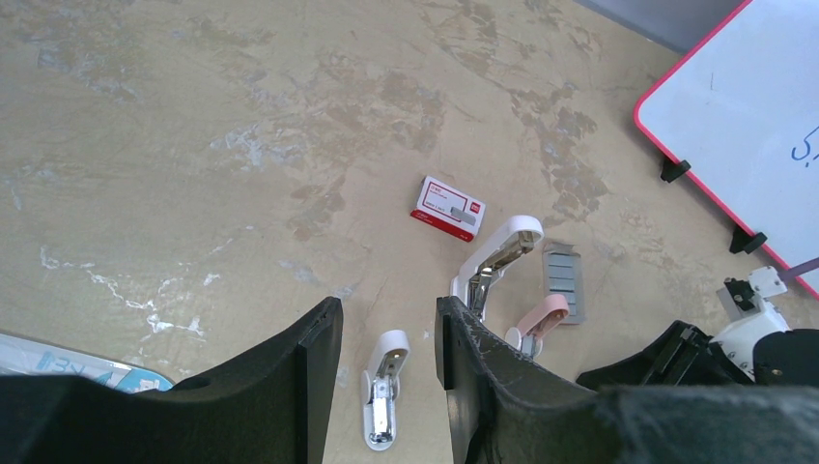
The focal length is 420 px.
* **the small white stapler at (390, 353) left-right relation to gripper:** left
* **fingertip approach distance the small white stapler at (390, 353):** 6.1 cm
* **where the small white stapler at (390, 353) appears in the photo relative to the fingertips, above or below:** below
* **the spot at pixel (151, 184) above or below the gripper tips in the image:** above
